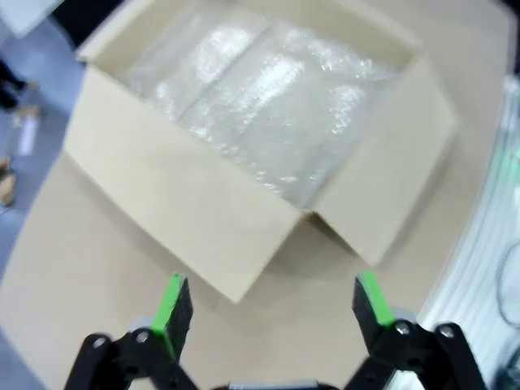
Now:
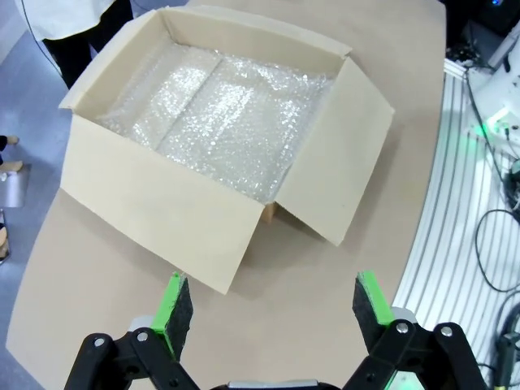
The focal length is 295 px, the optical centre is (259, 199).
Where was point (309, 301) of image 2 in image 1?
[329, 319]
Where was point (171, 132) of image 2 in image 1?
[199, 101]
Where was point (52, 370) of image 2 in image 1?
[37, 345]
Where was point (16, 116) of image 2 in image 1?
[42, 59]
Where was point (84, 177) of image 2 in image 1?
[93, 142]
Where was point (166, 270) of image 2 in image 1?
[173, 263]
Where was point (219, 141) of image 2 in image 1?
[254, 121]
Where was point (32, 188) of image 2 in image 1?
[46, 135]
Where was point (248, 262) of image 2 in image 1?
[269, 269]
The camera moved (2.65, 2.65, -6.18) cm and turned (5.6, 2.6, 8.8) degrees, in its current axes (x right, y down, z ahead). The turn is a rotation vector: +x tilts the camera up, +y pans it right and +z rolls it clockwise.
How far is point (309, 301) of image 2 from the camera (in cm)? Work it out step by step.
In image 1: (329, 319)
Lens distortion: too large to triangulate
Depth by eye ≈ 39.2 cm
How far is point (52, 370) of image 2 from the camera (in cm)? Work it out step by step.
In image 1: (37, 345)
Lens distortion: too large to triangulate
Depth by eye ≈ 37.0 cm
